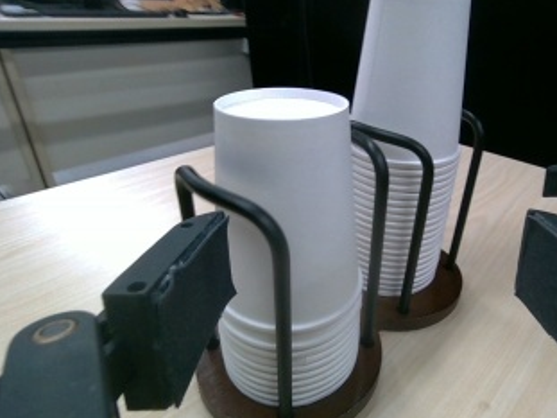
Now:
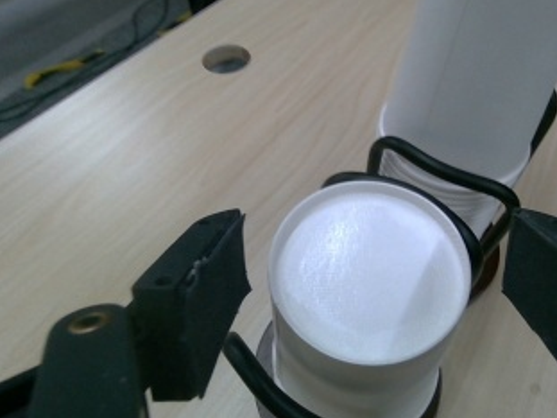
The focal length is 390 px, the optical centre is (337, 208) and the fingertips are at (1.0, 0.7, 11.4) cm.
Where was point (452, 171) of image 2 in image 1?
[386, 133]
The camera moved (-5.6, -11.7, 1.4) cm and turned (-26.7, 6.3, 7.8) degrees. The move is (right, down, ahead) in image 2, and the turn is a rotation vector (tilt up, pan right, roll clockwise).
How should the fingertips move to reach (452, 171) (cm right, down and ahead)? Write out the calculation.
Same point in image 1: (386, 133)
Lens distortion: small
With the camera's turn undone = (386, 133) rotated by (26.7, -6.3, -7.8) degrees = (321, -95)
Shift in y = -95 - 171 = -266 px
Pixels from centre = -95 - 208 = -303 px
Depth = (focal length * move down - pixels from centre * move ahead) / shift = (390 * (-11.7) - (-303) * 1.4) / (-266) = (-4563 - (-424.2)) / (-266) = -4138.8 / (-266) = 15.6 cm
Right of the camera = (x - centre x) * depth / focal length = (452 - 337) * 15.6 / 390 = 4.6 cm
Down from the camera = (y - centre y) * depth / focal length = (171 - 208) * 15.6 / 390 = -1.5 cm
Offset = (right, down, depth) - fingertips = (4.6, -1.5, 15.6) - (1.0, 0.7, 11.4) = (3.6, -2.2, 4.2) cm
Would the fingertips close on that exact spot? no
